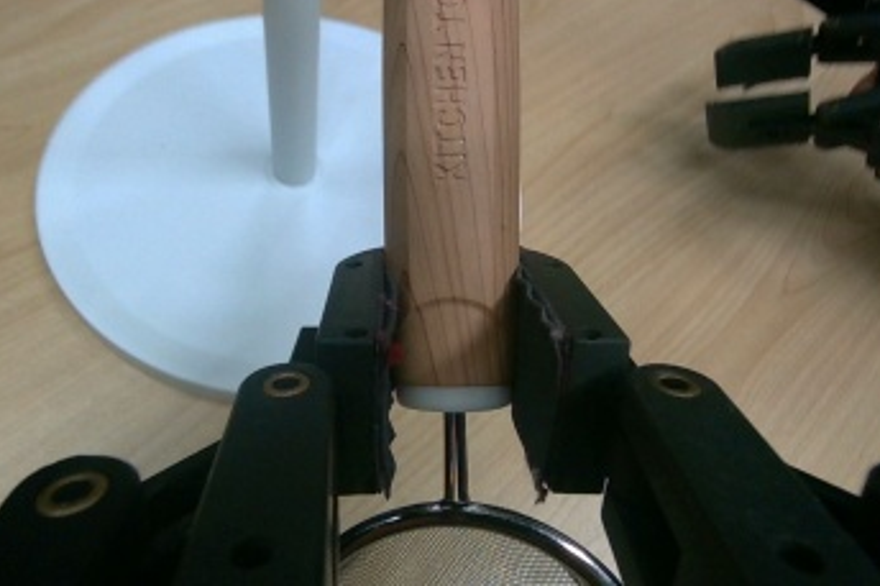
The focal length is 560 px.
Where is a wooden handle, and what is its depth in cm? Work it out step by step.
Location: (451, 8)
Edge pixels: (387, 191), (518, 191)
Size in pixels = 518 - 387 = 131 px
Actual size ≈ 2.2 cm
Distance from the camera = focal length × actual size / size in pixels = 560 × 2.2 / 131 = 9.4 cm
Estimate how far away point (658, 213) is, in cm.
28.5
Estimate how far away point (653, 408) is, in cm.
6.8
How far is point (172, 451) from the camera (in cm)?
19.8
